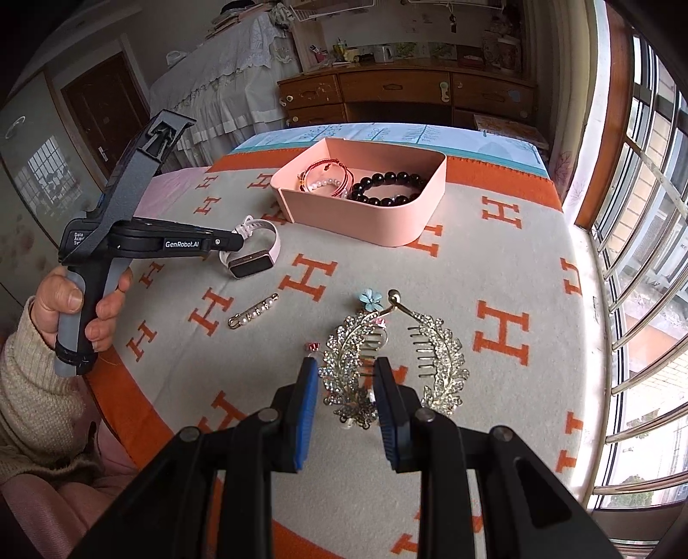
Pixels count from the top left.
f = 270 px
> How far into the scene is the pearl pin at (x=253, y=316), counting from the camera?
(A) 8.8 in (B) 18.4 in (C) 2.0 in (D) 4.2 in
A
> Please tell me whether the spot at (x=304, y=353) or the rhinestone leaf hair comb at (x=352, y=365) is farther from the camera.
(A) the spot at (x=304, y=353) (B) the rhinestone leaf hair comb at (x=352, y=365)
A
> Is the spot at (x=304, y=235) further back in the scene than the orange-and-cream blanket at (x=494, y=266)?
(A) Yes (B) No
A
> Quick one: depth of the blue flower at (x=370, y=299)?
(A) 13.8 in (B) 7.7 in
B
